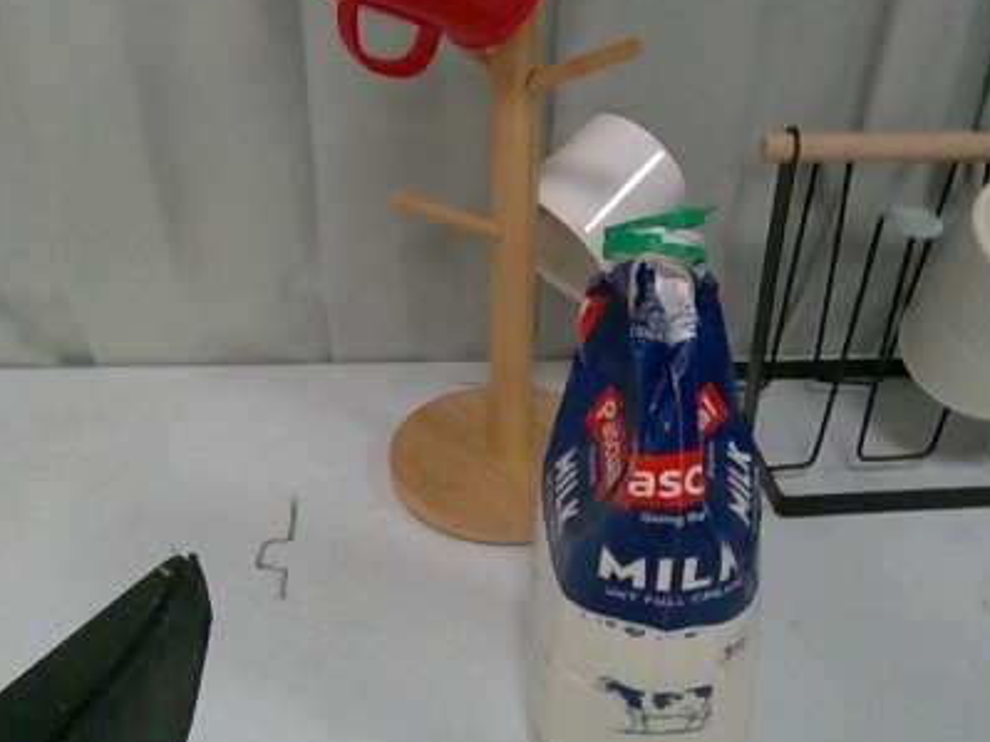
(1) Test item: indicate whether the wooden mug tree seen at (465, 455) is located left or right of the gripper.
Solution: left
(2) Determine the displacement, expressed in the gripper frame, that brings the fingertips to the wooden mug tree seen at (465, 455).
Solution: Left by 0.030m, down by 0.232m, forward by 0.345m.
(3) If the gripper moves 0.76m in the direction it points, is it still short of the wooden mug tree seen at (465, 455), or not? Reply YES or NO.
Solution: NO.
